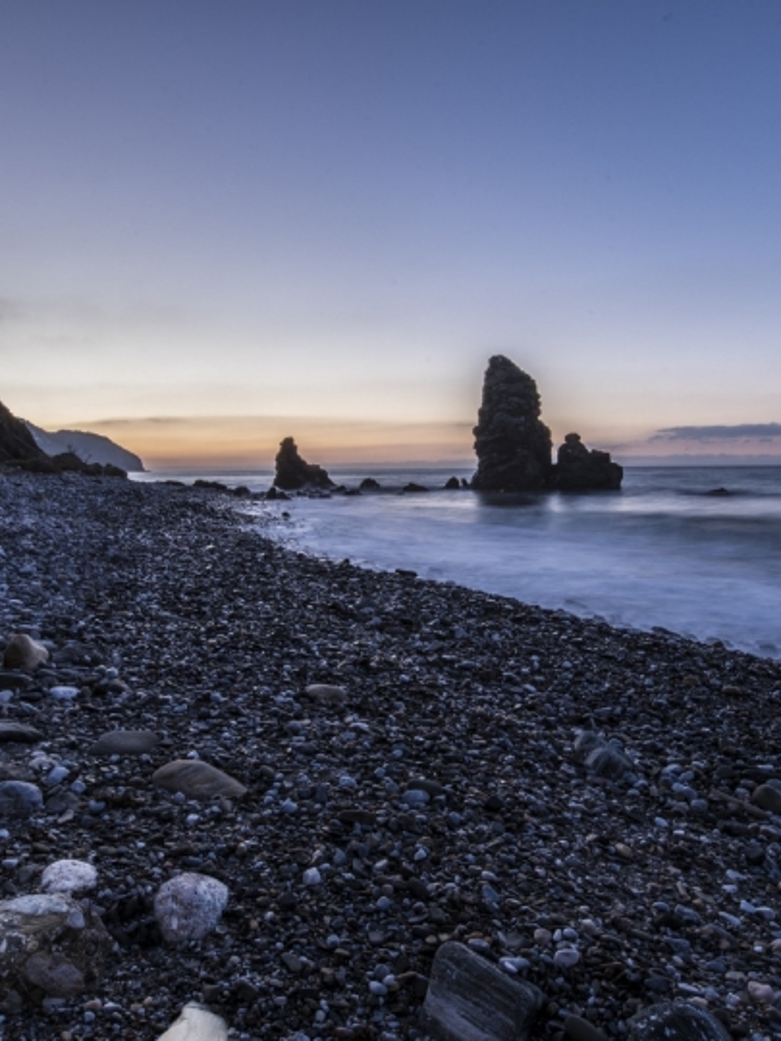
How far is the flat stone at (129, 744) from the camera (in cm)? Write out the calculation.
Edges: (92, 743), (160, 743)
Real size ≈ 34.2 cm
Apparent size = 160 - 92 = 68 px
Focal length ≈ 780 px
Distance from the camera = focal length · real size / apparent size = 780 · 34.2 / 68 = 392.3 cm
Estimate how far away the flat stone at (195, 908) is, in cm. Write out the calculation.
Edges: (152, 903), (227, 903)
Real size ≈ 24.1 cm
Apparent size = 227 - 152 = 75 px
Distance from the camera = focal length · real size / apparent size = 780 · 24.1 / 75 = 250.6 cm
